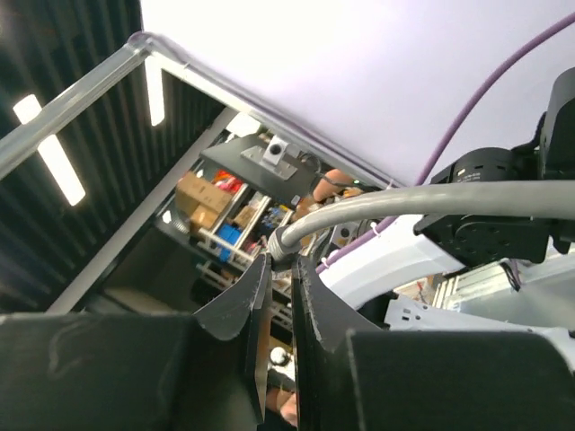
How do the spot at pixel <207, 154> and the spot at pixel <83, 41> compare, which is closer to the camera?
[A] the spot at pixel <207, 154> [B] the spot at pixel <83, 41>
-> A
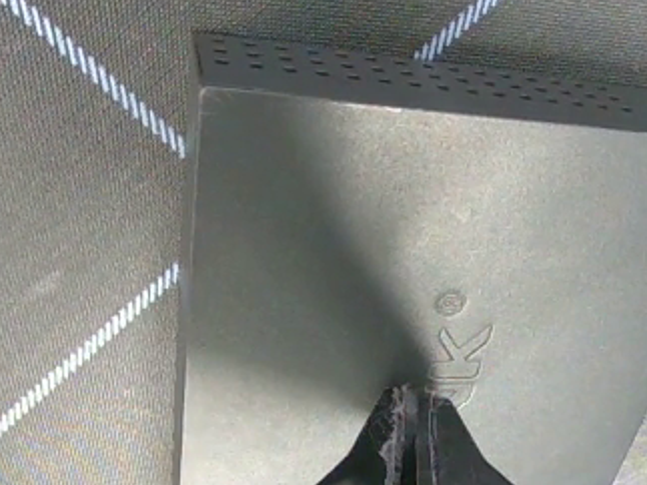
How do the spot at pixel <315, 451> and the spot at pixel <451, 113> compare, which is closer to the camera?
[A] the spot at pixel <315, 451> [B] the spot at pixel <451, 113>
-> B
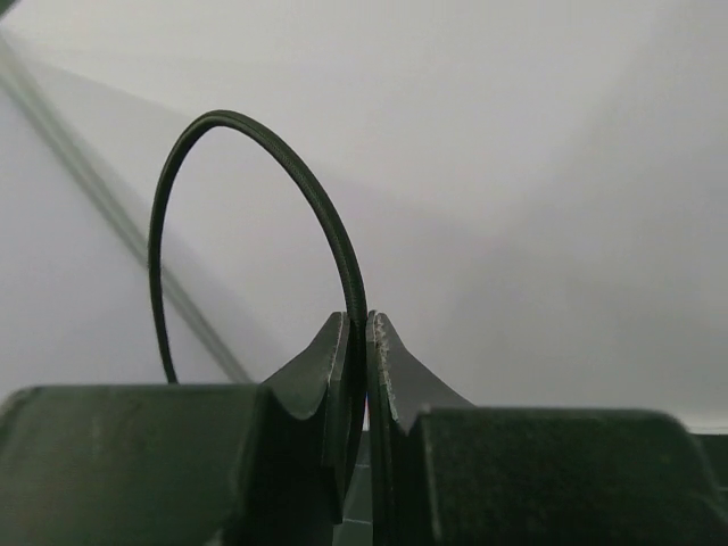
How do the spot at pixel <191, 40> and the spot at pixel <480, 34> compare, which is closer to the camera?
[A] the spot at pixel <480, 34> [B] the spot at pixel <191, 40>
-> A
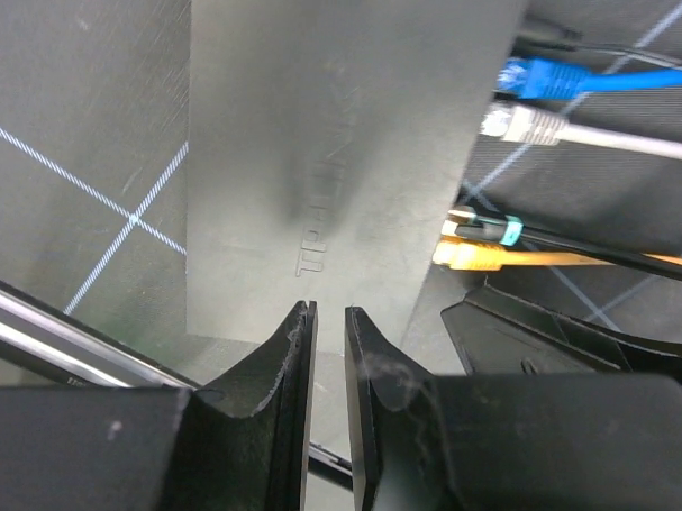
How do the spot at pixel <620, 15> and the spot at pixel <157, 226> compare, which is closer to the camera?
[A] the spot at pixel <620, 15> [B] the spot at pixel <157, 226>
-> A
